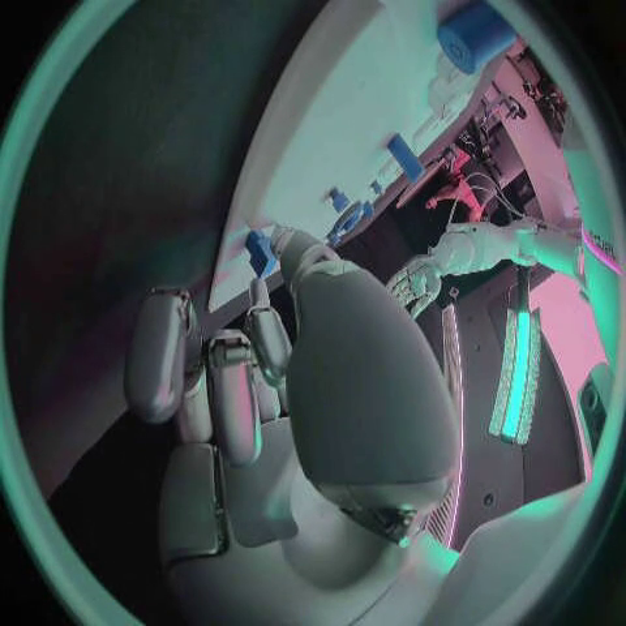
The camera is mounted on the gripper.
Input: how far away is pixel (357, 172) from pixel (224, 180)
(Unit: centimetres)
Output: ~11.8 cm.
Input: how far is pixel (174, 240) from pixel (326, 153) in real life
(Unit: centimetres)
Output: ~9.4 cm.
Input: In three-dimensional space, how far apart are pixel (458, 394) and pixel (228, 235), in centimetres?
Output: ~205.2 cm.
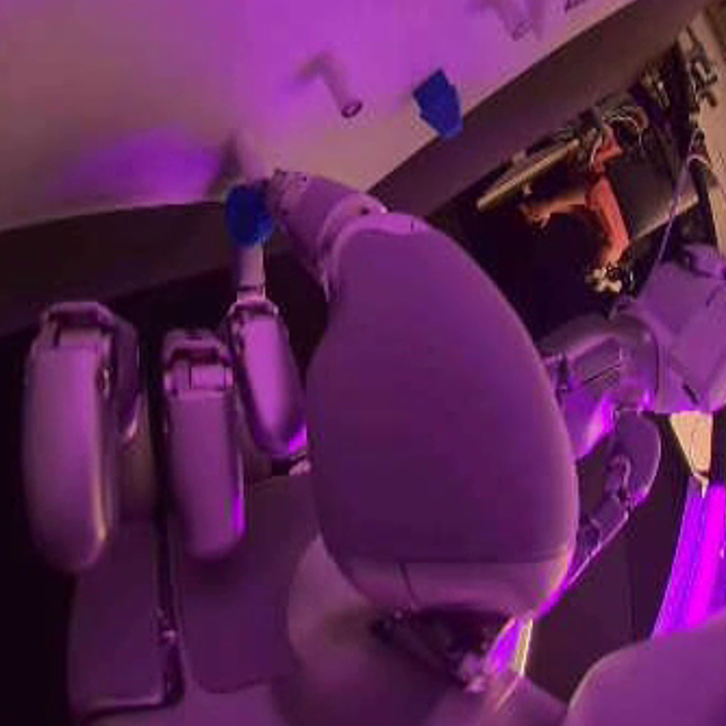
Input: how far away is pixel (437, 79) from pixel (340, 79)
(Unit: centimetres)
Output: ~7.0 cm.
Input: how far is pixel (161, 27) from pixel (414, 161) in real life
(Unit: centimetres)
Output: ~22.3 cm.
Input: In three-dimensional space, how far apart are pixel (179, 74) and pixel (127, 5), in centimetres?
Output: ~2.4 cm.
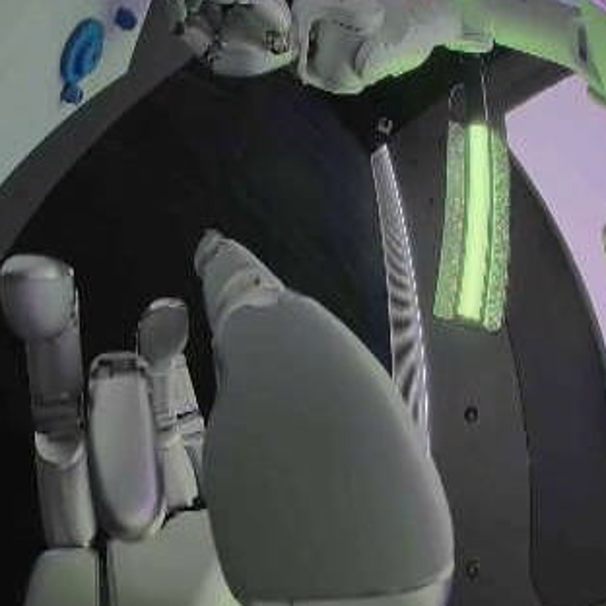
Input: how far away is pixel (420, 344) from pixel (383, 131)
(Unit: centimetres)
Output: ~198.8 cm.
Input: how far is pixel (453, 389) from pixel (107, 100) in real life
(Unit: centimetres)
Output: ~162.7 cm.
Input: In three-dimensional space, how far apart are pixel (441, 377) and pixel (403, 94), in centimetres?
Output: ~220.6 cm.
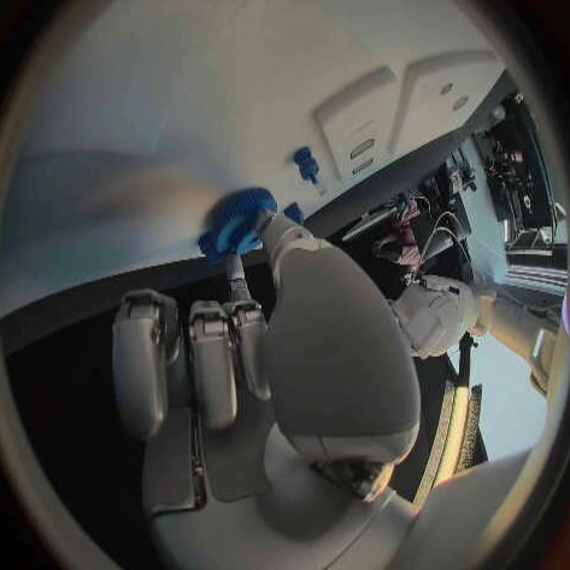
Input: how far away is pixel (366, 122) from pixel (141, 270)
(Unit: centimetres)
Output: ~21.2 cm.
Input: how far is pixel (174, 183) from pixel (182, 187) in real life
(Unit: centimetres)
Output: ~0.7 cm.
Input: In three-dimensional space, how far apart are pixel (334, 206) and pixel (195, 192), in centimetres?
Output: ~25.0 cm.
